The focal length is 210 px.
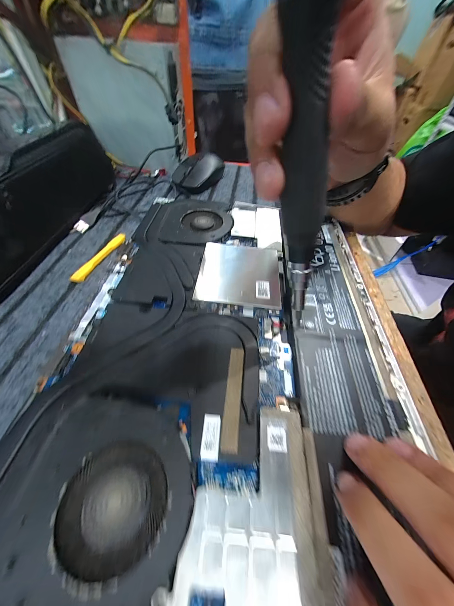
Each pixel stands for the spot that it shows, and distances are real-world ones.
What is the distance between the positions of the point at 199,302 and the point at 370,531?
150 millimetres

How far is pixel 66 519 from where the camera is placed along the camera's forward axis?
0.097m

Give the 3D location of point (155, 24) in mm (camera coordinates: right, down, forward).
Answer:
(-95, -369, 282)

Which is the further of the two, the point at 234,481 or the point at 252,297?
the point at 252,297

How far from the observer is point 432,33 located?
4.235ft

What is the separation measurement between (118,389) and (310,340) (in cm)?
13.6

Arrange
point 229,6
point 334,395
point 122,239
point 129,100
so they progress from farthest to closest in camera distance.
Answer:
point 229,6, point 129,100, point 122,239, point 334,395

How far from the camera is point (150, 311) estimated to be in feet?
0.560

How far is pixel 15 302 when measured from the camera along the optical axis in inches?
7.68

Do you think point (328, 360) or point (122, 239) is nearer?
point (328, 360)

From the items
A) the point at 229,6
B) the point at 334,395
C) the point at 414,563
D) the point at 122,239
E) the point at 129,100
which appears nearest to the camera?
the point at 414,563

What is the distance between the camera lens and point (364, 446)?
0.355 ft

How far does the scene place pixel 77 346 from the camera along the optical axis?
0.154 m

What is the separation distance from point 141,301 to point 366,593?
19.3 centimetres

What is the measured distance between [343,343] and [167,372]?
0.433ft

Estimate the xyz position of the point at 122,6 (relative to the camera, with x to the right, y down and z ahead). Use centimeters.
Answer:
(-13.8, -39.2, 28.1)

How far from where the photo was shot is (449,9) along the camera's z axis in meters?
1.269

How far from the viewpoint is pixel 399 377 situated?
0.158m

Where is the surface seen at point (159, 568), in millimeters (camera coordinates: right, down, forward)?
(-28, 111, 89)

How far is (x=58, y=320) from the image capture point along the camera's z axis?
0.612ft

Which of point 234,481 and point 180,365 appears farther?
point 180,365

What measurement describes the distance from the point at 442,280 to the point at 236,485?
173.6 centimetres

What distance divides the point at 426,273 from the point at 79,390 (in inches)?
70.05
